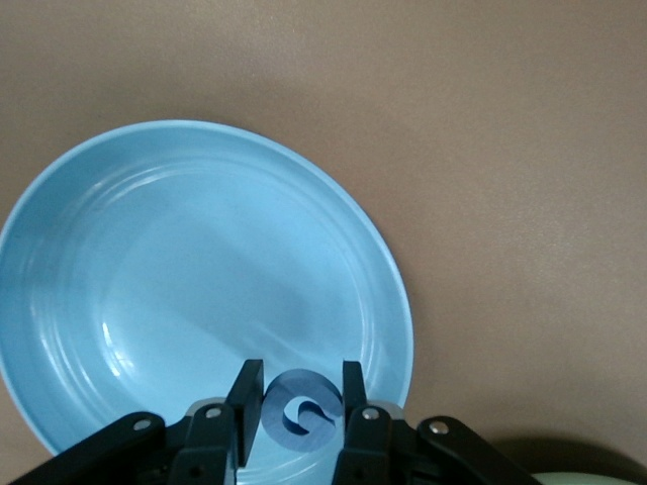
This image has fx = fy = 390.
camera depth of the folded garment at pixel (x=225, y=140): Not in the image.
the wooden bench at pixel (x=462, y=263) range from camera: Wooden bench not found.
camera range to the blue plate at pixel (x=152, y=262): 7.6 in.
